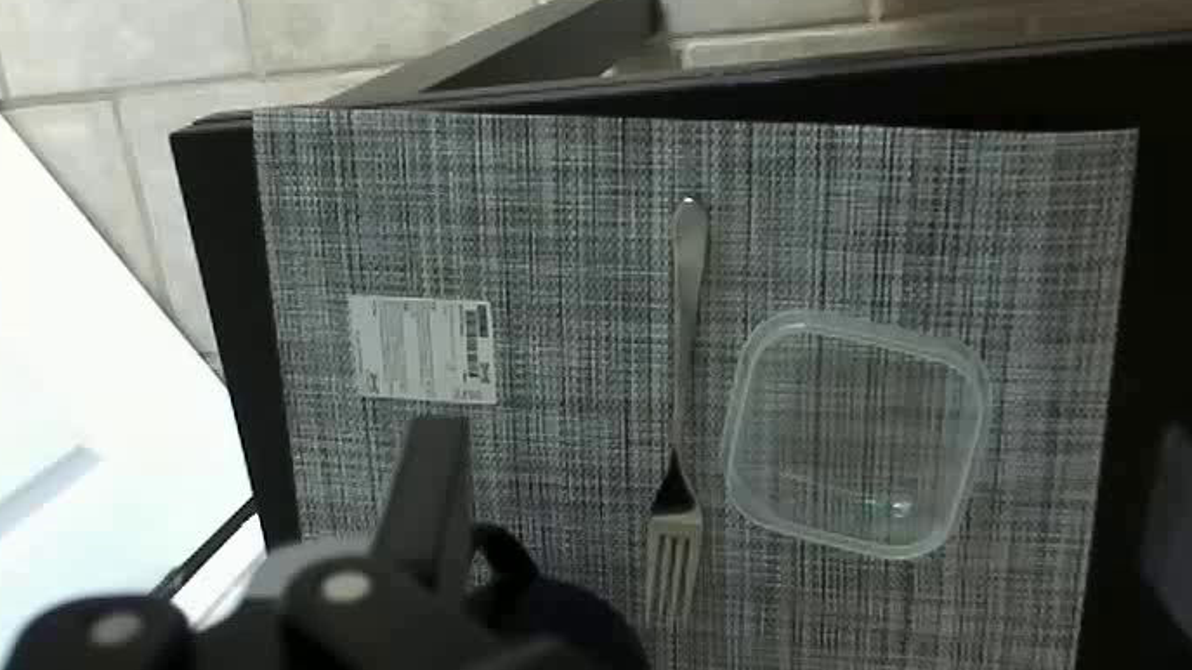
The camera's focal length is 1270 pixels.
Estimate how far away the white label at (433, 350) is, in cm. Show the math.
Real size: about 6.2 cm
Edge pixels: (353, 350), (495, 350)
Size in pixels = 495 - 353 = 142 px
Depth = focal length * real size / size in pixels = 1270 * 6.2 / 142 = 55.5 cm
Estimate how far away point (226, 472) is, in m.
1.361
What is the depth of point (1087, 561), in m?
0.483
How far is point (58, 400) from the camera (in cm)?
125.2
